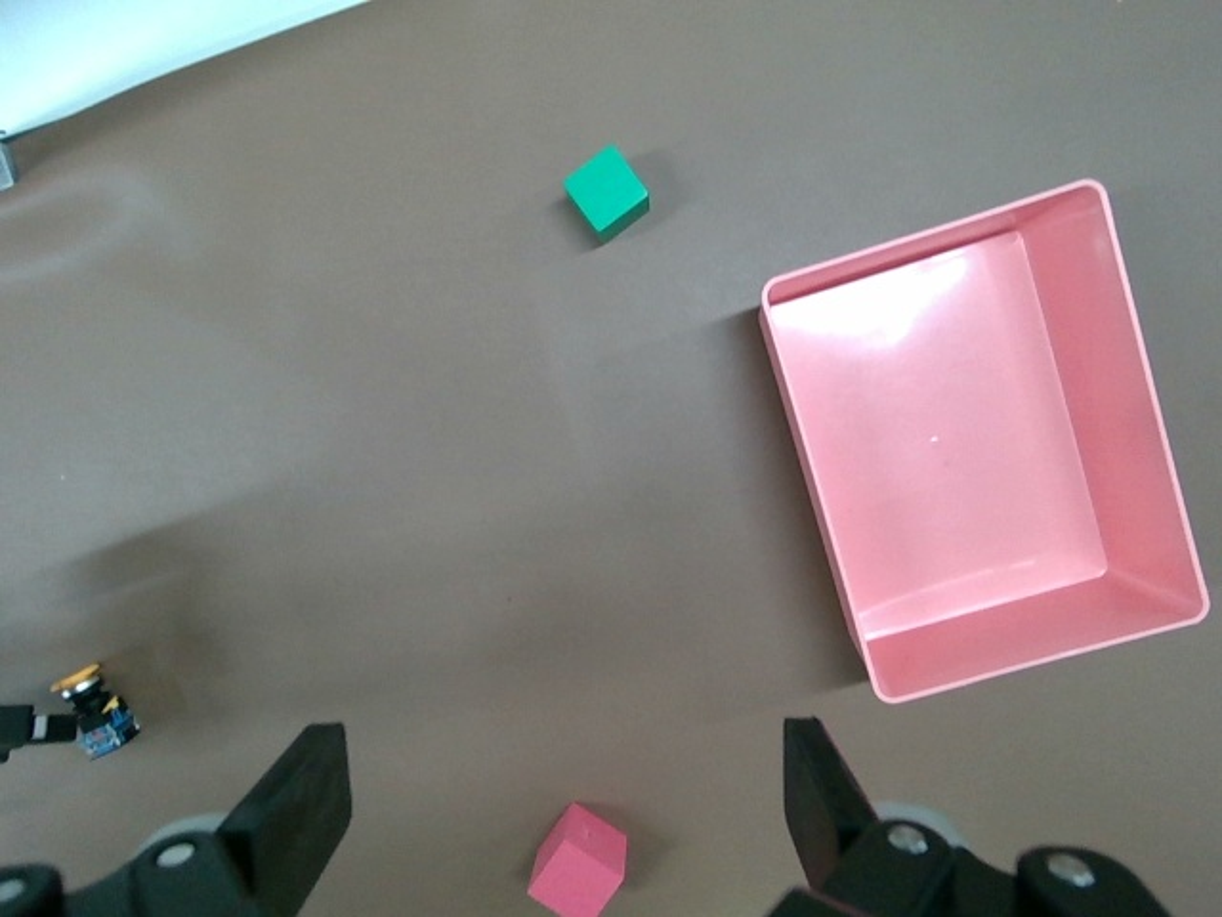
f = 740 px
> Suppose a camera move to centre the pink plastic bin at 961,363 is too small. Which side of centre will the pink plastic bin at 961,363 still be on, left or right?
right
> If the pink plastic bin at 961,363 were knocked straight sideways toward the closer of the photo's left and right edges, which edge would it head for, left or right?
right
